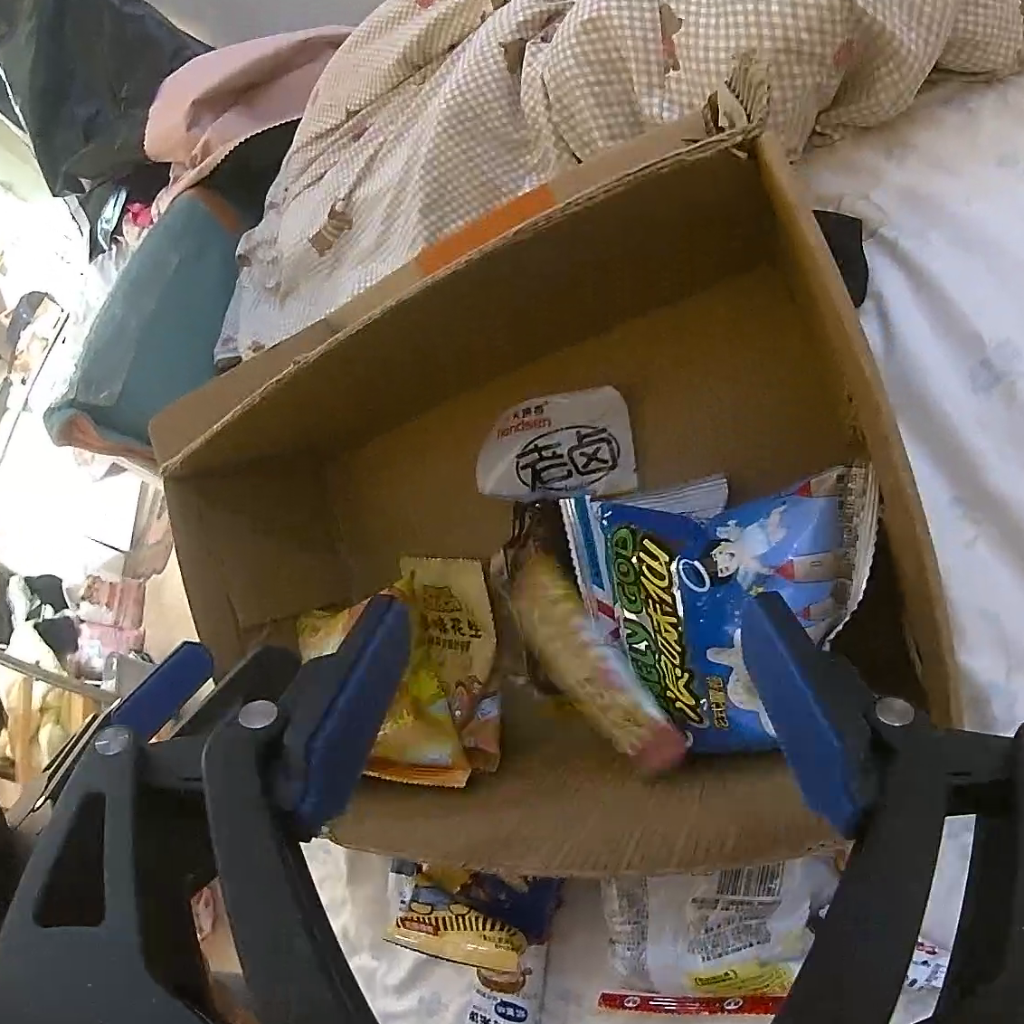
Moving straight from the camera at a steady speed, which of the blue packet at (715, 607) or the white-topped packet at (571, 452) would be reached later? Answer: the white-topped packet
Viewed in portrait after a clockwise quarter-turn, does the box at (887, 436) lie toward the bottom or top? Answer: bottom
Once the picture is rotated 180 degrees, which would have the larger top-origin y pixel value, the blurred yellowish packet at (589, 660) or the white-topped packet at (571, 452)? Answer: the white-topped packet
